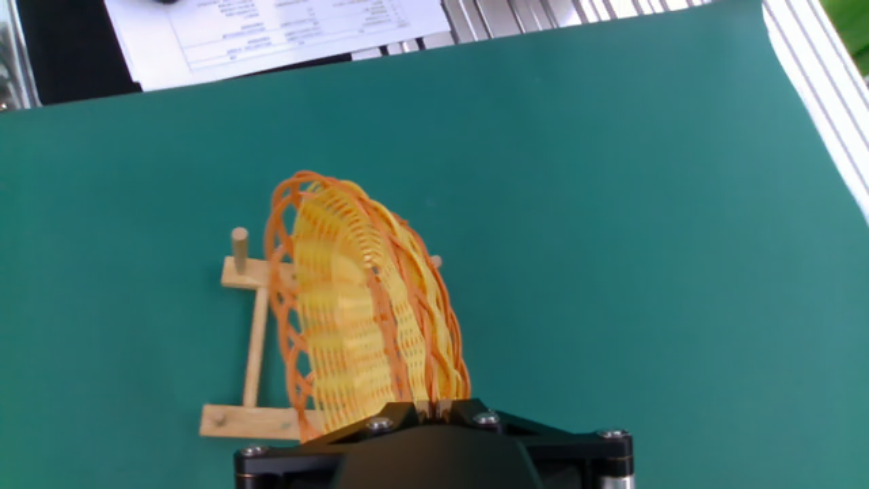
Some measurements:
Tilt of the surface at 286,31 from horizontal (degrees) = 1
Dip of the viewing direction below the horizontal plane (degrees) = 65
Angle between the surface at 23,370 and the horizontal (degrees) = 0
